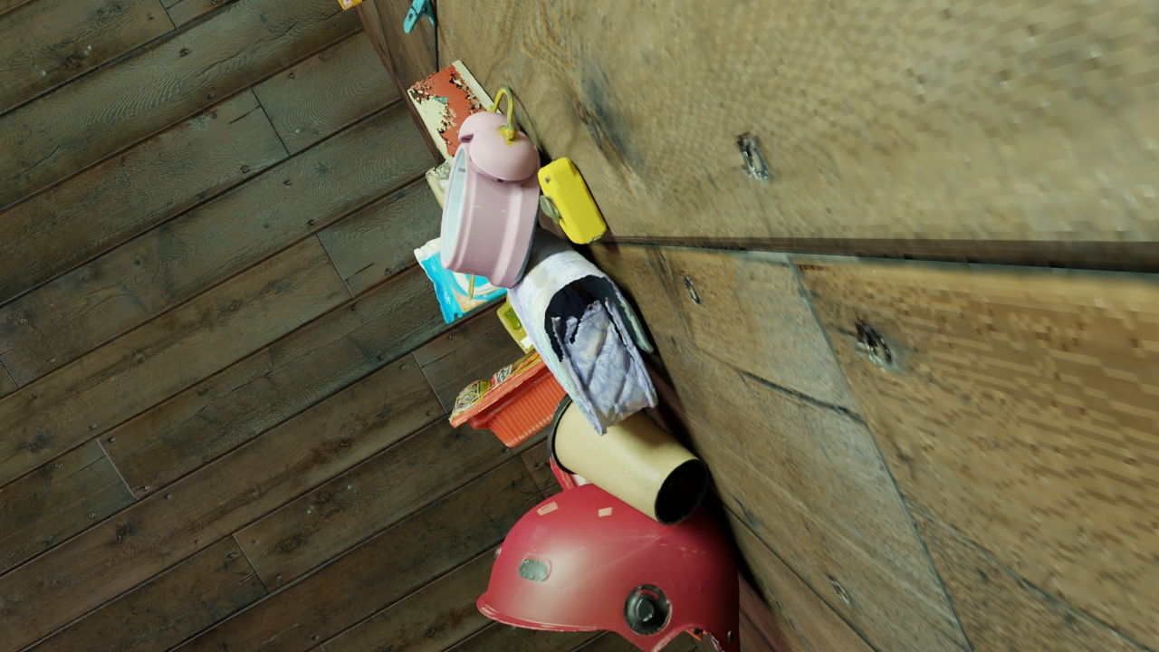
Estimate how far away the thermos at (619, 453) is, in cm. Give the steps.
Opposite edges: (553, 415), (704, 496)
Actual span parallel to the image plane ≈ 14.8 cm
Span in pixels = √((704 − 553)² + (496 − 415)²) = 171 px
Focal length ≈ 830 px
Depth = focal length × actual span ÷ span in pixels = 830 × 14.8 ÷ 171 = 71.8 cm
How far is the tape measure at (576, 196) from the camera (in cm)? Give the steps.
Opposite edges: (548, 163), (590, 243)
Actual span parallel to the image plane ≈ 6.1 cm
Span in pixels = √((590 − 548)² + (243 − 163)²) = 90 px
Depth = focal length × actual span ÷ span in pixels = 830 × 6.1 ÷ 90 = 56.3 cm
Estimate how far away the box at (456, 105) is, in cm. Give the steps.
Opposite edges: (407, 90), (528, 141)
Actual span parallel to the image plane ≈ 12.4 cm
Span in pixels = √((528 − 407)² + (141 − 90)²) = 131 px
Depth = focal length × actual span ÷ span in pixels = 830 × 12.4 ÷ 131 = 78.6 cm
